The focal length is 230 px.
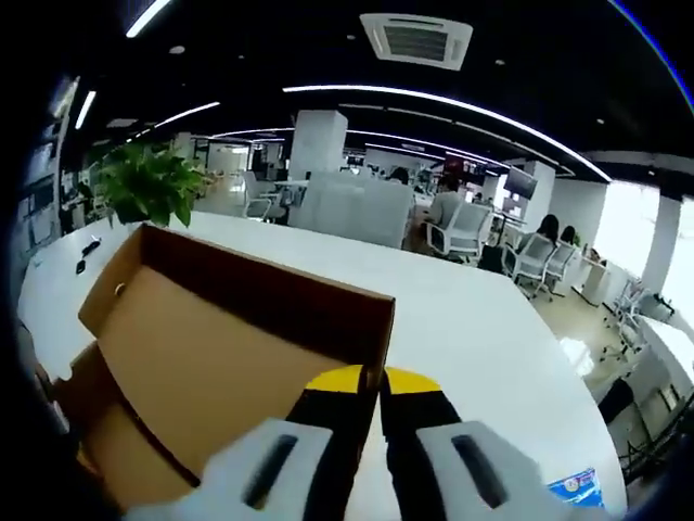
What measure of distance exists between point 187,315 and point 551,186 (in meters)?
6.232

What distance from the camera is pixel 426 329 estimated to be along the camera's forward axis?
0.429 m

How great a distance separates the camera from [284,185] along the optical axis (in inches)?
127.53

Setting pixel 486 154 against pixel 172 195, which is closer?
pixel 172 195

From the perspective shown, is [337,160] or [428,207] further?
[337,160]

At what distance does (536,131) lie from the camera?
109.30 inches

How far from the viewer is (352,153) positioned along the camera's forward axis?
16.605 feet

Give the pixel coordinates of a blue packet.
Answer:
(569, 488)

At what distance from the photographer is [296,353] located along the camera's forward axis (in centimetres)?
13.9

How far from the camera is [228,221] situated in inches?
34.78

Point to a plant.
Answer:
[152, 185]

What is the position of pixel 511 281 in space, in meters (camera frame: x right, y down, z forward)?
(0.571, 0.066, 0.757)

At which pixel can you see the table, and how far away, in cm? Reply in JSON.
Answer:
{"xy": [477, 326], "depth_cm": 45.9}

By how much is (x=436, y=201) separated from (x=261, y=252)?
2.111 metres

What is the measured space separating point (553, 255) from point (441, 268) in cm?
236.9

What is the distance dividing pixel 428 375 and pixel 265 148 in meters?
5.934

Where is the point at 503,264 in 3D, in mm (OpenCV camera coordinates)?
(1727, -6, 2462)

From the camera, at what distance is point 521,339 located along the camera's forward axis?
1.381ft

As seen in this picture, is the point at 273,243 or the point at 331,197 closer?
the point at 273,243

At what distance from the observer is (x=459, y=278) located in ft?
2.300
